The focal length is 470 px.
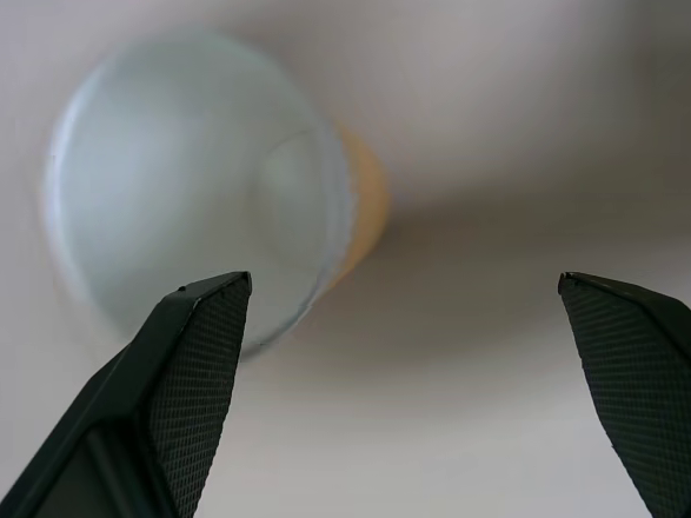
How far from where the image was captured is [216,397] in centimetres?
8.1

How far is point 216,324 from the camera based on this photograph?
8.2 centimetres

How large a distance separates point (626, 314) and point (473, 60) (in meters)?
0.121

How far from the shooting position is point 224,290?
86mm

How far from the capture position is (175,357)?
0.065m

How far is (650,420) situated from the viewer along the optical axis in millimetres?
72

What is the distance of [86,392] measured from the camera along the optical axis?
62 millimetres

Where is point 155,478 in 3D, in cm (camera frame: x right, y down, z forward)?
(-2.5, 2.9, 6.1)

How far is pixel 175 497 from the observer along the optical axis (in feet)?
0.213

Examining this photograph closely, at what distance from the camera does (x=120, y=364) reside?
0.063 meters

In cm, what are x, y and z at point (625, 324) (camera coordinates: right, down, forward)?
(4.8, 1.1, 7.8)

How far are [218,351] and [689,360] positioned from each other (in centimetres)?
7.3

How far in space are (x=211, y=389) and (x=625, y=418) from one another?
0.233 ft

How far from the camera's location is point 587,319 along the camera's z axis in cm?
9.1

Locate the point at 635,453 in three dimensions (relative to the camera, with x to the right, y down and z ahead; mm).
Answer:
(48, 32, 76)

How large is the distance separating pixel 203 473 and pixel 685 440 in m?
0.072
